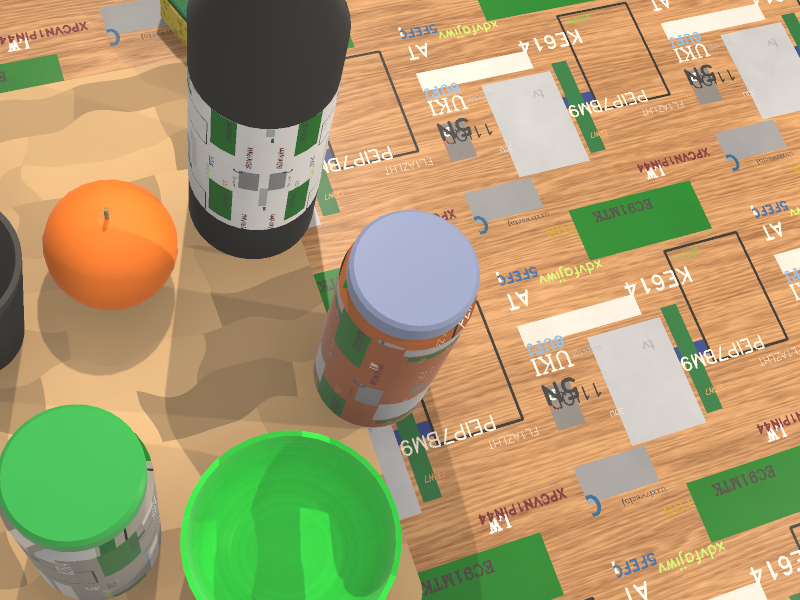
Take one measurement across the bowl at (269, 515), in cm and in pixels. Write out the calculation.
Real size ≈ 11.0 cm
Endpoints: (184, 515), (398, 515)
Size in the image = 398 - 184 = 214 px
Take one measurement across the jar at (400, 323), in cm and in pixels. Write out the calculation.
Real size ≈ 6.5 cm
Endpoints: (336, 285), (449, 352)
Size in the image = √((449 - 336)² + (352 - 285)²) = 131 px
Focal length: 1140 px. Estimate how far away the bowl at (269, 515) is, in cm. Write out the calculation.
Depth = focal length · real size / size in the image = 1140 · 11.0 / 214 = 58.6 cm
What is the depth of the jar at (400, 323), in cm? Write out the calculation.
Depth = focal length · real size / size in the image = 1140 · 6.5 / 131 = 56.6 cm
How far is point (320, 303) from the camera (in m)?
0.68
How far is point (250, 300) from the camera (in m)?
0.67
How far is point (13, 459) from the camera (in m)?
0.47
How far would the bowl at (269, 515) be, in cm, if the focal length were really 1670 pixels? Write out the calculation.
Depth = focal length · real size / size in the image = 1670 · 11.0 / 214 = 85.8 cm
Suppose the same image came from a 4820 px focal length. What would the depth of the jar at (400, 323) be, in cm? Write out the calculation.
Depth = focal length · real size / size in the image = 4820 · 6.5 / 131 = 239.2 cm
